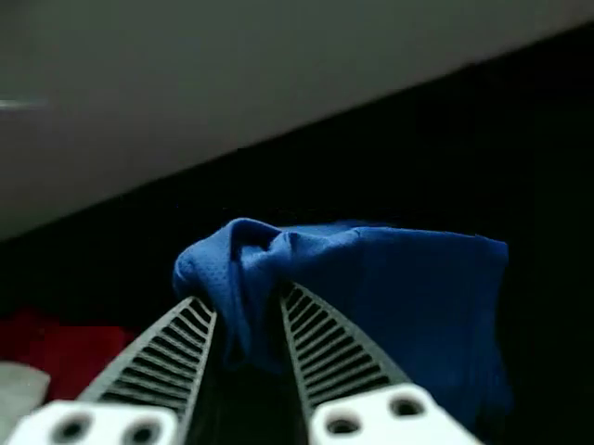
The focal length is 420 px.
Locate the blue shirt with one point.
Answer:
[390,277]

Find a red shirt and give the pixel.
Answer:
(57, 347)

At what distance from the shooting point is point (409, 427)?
73mm
